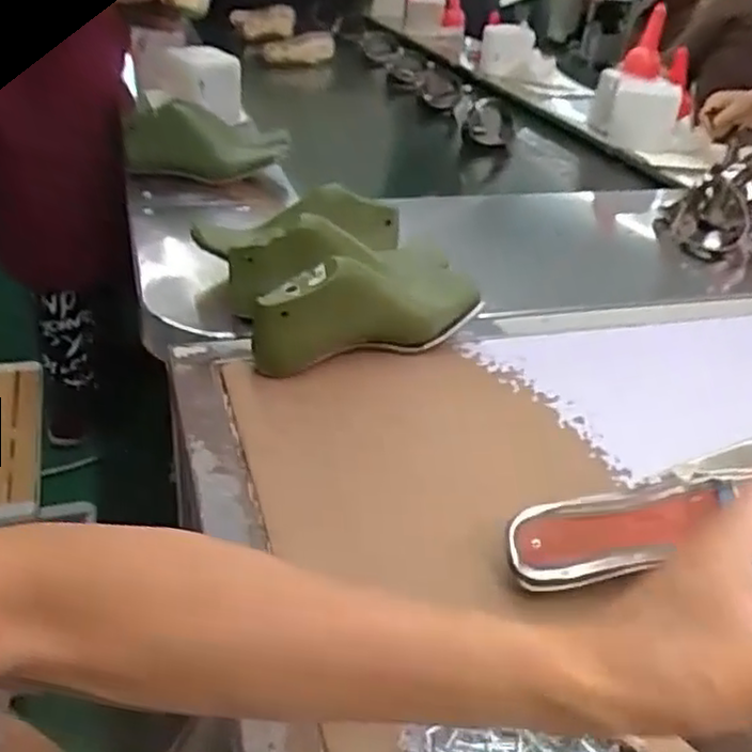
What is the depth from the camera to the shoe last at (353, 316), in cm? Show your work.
Edge pixels: (252, 337), (480, 293)
True size across the line of sight: about 21.8 cm
Size in pixels = sqrt((480 - 252)^2 + (337 - 293)^2) = 232 px
Focal length: about 770 px
Distance from the camera = focal length * true size / size in pixels = 770 * 21.8 / 232 = 72.4 cm
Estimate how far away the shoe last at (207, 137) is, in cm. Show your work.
Edge pixels: (124, 134), (287, 152)
True size across the line of sight: about 23.8 cm
Size in pixels = sqrt((287 - 124)^2 + (152 - 134)^2) = 164 px
Distance from the camera = focal length * true size / size in pixels = 770 * 23.8 / 164 = 111.7 cm
